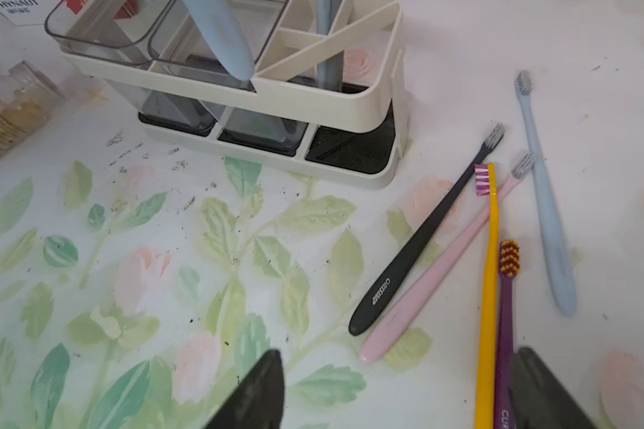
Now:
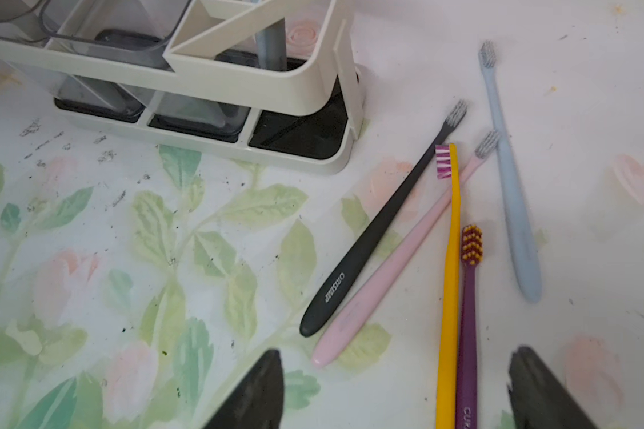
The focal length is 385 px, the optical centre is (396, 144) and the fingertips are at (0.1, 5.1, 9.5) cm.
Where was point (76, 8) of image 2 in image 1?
[173, 37]
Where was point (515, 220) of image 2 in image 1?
[550, 237]
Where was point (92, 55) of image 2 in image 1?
[184, 76]
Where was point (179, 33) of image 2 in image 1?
[263, 60]
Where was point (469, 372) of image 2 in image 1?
[506, 378]
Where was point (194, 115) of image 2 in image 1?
[258, 131]
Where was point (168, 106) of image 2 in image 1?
[235, 122]
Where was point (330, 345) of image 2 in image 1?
[376, 345]
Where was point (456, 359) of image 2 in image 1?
[494, 365]
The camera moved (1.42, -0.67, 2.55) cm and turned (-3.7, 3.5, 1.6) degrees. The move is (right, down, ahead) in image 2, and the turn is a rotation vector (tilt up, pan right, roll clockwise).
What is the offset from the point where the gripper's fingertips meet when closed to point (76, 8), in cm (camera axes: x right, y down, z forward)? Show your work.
Same point in image 1: (173, 37)
Lens distortion: small
Corrected for the turn = (173, 37) rotated by (3.7, -3.5, -1.6) degrees = (132, 12)
Disparity in x = 132 - 76 = 56 px
Pixels from centre = 132 - 396 = -264 px
Depth = (focal length × move right - pixels from centre × move ahead) / disparity = (385 × 1.42 - (-264) × 2.55) / 56 = (546.7 - (-673.2)) / 56 = 1219.9 / 56 = 21.8 cm
Right of the camera ≈ -18.1 cm
Down from the camera ≈ -7.2 cm
Offset = (right, down, depth) - fingertips = (-18.1, -7.2, 21.8) - (0.1, 5.1, 9.5) = (-18.2, -12.3, 12.3) cm
Is that point where the fingertips would close? no
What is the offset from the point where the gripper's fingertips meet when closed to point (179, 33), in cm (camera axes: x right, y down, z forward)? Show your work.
Same point in image 1: (263, 60)
Lens distortion: small
Corrected for the turn = (263, 60) rotated by (3.7, -3.5, -1.6) degrees = (231, 35)
Disparity in x = 231 - 179 = 52 px
Pixels from centre = 231 - 396 = -165 px
Depth = (focal length × move right - pixels from centre × move ahead) / disparity = (385 × 1.42 - (-165) × 2.55) / 52 = (546.7 - (-420.75)) / 52 = 967.45 / 52 = 18.6 cm
Right of the camera ≈ -10.5 cm
Down from the camera ≈ -5.0 cm
Offset = (right, down, depth) - fingertips = (-10.5, -5.0, 18.6) - (0.1, 5.1, 9.5) = (-10.6, -10.1, 9.1) cm
Is that point where the fingertips would close? no
